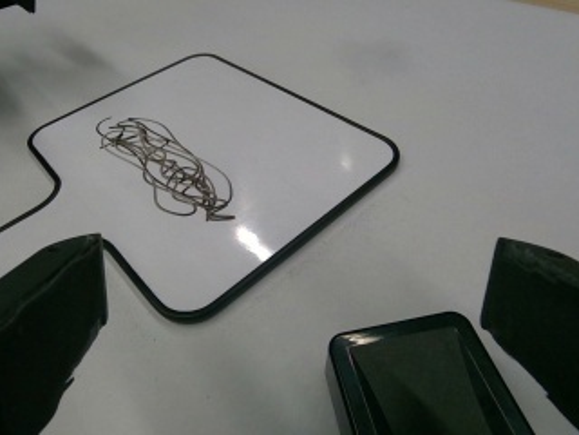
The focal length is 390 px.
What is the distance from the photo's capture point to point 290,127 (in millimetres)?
252

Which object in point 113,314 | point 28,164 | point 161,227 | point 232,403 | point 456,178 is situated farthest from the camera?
point 28,164

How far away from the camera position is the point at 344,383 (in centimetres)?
12.6

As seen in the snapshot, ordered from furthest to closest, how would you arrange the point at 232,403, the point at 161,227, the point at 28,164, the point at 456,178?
1. the point at 28,164
2. the point at 456,178
3. the point at 161,227
4. the point at 232,403

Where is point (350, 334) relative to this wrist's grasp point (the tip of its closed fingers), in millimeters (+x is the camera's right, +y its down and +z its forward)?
(22, 33, 23)

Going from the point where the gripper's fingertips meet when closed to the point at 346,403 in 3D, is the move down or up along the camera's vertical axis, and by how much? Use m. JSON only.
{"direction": "down", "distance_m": 0.050}

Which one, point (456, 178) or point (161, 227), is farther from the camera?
point (456, 178)

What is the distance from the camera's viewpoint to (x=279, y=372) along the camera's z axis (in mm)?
153

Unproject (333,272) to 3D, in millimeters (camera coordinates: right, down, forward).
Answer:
(20, 25, 183)

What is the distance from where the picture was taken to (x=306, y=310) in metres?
0.171

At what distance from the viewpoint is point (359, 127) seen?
0.249 metres

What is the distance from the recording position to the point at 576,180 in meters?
0.218

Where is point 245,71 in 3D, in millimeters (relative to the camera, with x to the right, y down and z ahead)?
(-35, -113, 304)

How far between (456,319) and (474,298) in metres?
0.041

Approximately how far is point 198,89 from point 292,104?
0.248ft

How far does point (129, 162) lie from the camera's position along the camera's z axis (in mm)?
237

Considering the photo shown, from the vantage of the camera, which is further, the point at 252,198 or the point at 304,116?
the point at 304,116

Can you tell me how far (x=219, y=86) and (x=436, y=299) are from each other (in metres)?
0.213

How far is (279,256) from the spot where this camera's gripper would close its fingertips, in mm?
74

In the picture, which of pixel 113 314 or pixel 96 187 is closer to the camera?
pixel 113 314

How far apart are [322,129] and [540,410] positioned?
6.86 inches

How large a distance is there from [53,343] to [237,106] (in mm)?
231

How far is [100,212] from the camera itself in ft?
0.687

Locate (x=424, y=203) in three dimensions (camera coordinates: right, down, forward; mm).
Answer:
(69, -7, 210)

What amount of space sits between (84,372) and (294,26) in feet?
1.078

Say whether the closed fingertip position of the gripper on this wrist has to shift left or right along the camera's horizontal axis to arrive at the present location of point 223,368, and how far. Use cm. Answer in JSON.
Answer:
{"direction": "left", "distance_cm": 2.4}

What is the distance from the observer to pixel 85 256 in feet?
0.240
